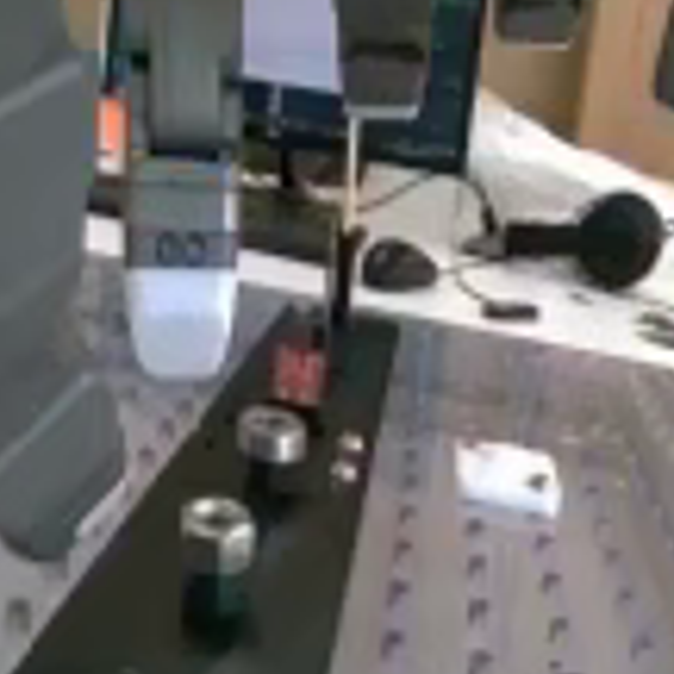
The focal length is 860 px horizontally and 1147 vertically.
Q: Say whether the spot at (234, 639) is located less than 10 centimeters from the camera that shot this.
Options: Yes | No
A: No
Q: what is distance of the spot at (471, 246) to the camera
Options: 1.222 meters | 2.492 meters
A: 1.222 meters
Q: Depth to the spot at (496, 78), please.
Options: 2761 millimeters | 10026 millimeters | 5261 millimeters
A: 2761 millimeters
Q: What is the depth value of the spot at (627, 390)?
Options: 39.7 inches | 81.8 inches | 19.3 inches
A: 19.3 inches
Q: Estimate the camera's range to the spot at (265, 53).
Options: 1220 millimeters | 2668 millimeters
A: 1220 millimeters
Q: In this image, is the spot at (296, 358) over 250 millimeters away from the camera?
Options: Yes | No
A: Yes
